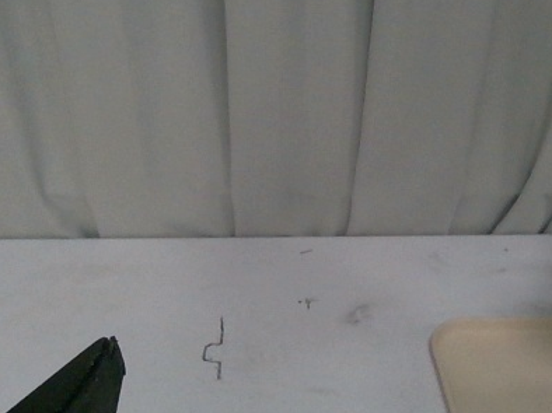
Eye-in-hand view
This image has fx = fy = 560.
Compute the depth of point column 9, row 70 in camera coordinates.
19.5 inches

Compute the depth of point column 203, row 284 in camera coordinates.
21.3 inches

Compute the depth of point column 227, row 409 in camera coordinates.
16.1 inches

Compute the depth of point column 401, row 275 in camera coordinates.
21.8 inches

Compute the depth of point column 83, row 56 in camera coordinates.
19.2 inches

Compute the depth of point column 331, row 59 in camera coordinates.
19.2 inches

